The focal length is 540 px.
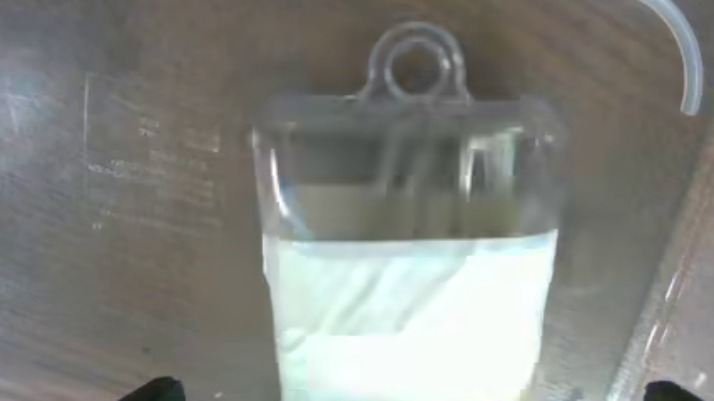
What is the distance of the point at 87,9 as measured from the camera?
0.15 m

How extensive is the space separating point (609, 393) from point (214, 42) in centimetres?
15.6

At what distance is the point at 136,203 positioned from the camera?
0.528 ft

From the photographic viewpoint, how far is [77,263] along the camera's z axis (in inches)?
6.58

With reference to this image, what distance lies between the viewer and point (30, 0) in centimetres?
15.0

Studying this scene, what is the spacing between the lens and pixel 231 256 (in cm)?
16.2

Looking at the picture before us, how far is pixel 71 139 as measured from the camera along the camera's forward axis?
0.16 meters

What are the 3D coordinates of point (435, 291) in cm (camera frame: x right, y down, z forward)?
(1.8, 2.0, 12.0)

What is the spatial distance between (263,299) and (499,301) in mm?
74

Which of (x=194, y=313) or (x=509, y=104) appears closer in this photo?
(x=509, y=104)

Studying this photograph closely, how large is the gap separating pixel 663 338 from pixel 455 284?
84 millimetres

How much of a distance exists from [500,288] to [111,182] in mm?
112

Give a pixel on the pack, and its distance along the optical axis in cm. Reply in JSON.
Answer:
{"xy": [413, 293], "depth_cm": 11.9}

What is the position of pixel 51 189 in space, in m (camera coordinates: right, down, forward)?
(-0.087, -0.003, 0.162)

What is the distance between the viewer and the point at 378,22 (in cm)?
14.3

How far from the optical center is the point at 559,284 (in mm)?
155
